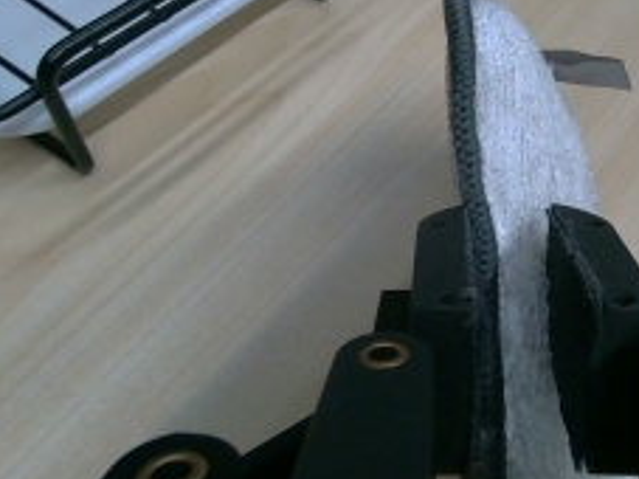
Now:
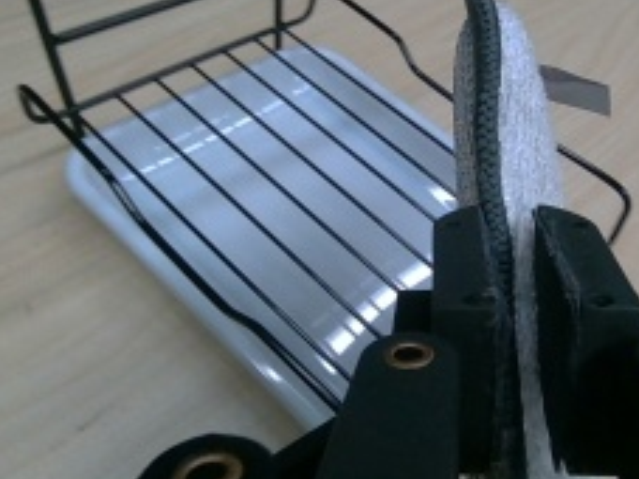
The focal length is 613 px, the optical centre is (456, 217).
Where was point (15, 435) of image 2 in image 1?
out of view
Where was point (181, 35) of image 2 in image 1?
out of view
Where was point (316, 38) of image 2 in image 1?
out of view
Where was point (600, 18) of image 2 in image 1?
out of view
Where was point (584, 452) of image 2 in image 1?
on the gripper
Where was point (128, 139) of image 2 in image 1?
out of view
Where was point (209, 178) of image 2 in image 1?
out of view
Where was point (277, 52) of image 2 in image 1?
out of view
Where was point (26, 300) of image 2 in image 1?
out of view
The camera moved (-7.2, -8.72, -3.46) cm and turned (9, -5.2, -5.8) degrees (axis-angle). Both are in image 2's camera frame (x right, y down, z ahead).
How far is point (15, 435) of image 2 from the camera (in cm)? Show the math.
Same point in image 1: out of view, so can't triangulate
Depth by eye ≈ 19.6 cm
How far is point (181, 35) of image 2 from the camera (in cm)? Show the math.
Same point in image 1: out of view, so can't triangulate
Depth by eye ≈ 33.5 cm
